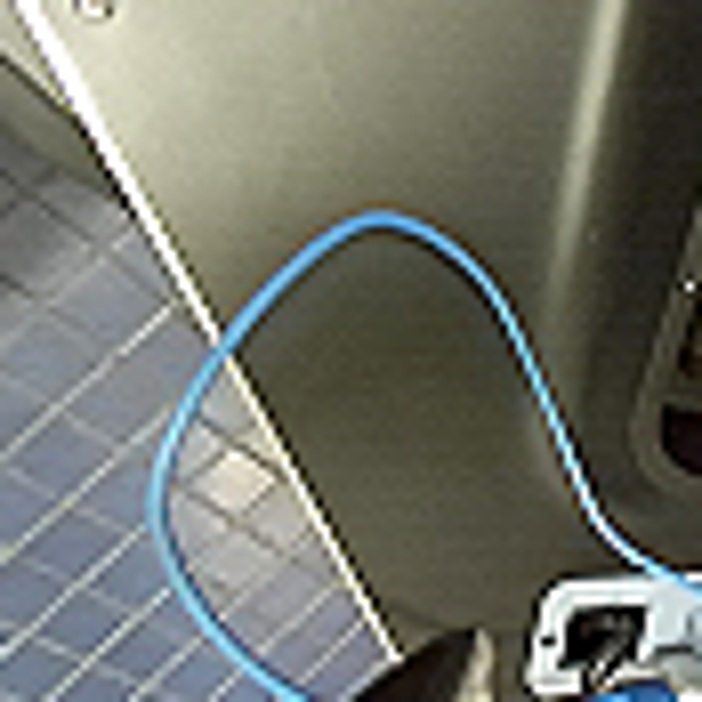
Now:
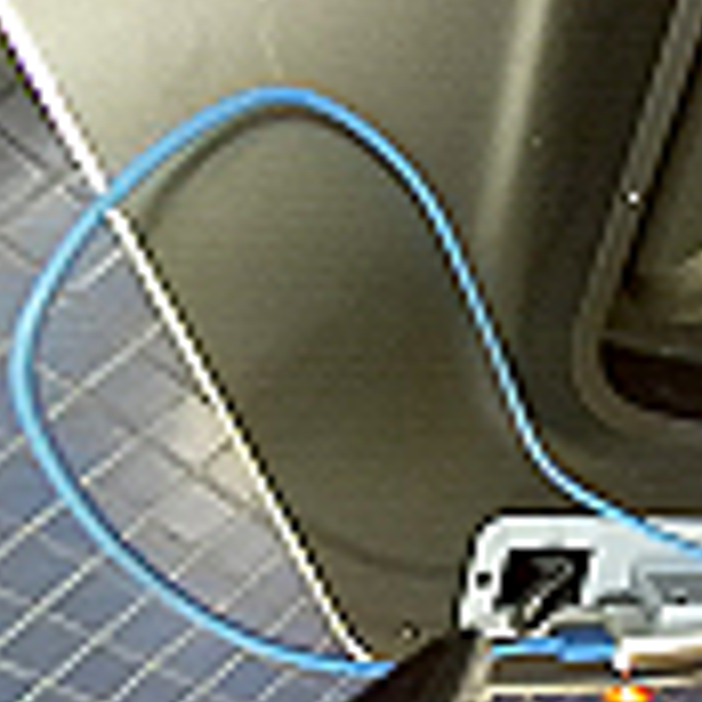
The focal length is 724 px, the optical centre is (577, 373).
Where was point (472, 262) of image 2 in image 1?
[535, 347]
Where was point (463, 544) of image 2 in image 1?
[528, 609]
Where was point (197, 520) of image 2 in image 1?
[238, 568]
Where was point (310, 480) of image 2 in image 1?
[389, 560]
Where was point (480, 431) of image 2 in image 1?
[544, 503]
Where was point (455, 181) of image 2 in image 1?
[520, 276]
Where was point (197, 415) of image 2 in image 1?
[240, 470]
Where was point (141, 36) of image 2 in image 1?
[235, 169]
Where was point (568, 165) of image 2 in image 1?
[625, 256]
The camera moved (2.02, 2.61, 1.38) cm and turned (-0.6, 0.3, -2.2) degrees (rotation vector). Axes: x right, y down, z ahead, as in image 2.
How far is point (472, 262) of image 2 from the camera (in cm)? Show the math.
Match in image 1: (535, 347)
Lens distortion: small
Without the rotation = (535, 347) rotated by (0.6, -0.3, 2.2) degrees = (532, 338)
Shift in y = 338 - 262 = 76 px
Pixels from centre = 338 - 373 = -35 px
Depth = (focal length * move down - pixels from centre * move ahead) / shift = (724 * 2.61 - (-35) * 1.38) / 76 = (1889.64 - (-48.3)) / 76 = 1937.94 / 76 = 25.5 cm
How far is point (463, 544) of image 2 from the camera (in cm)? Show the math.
Match in image 1: (528, 609)
Lens distortion: small
Without the rotation = (528, 609) rotated by (0.6, -0.3, 2.2) degrees = (516, 599)
Shift in y = 599 - 544 = 55 px
Pixels from centre = 599 - 373 = 226 px
Depth = (focal length * move down - pixels from centre * move ahead) / shift = (724 * 2.61 - 226 * 1.38) / 55 = (1889.64 - 311.88) / 55 = 1577.76 / 55 = 28.7 cm
